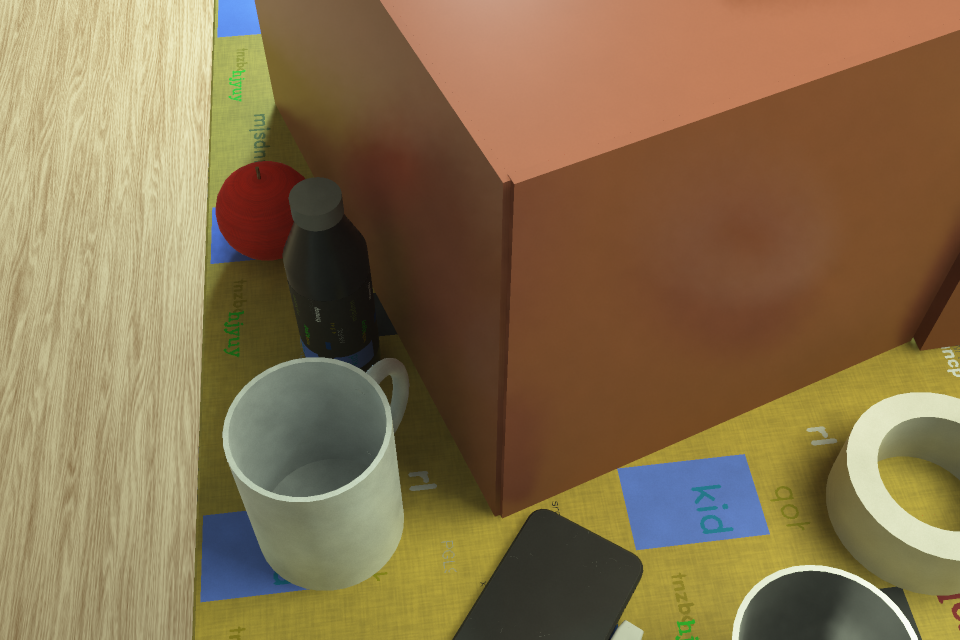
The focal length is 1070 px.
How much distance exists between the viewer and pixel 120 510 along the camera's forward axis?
1419 millimetres

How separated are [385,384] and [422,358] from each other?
1.58 inches

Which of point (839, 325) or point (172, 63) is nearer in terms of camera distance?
point (839, 325)

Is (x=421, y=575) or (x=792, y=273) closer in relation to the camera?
(x=792, y=273)

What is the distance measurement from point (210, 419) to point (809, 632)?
0.390 meters

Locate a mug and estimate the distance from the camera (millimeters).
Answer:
(320, 452), 675 millimeters

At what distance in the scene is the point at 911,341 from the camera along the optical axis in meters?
0.744

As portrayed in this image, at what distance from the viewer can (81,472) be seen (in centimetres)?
145.3

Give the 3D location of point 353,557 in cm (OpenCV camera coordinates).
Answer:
(-7.2, 13.4, 60.8)

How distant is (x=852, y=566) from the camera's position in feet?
2.112

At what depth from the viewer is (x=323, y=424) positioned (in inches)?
25.58

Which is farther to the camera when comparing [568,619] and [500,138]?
[568,619]

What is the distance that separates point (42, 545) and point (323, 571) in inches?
36.34

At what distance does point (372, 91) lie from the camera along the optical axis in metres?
0.573

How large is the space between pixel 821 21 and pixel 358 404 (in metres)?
0.320

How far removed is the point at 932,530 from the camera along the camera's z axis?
1.986 feet

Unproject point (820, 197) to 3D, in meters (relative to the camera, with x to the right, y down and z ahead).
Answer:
(0.172, -0.062, 0.543)

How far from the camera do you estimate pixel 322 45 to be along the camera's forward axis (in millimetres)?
646
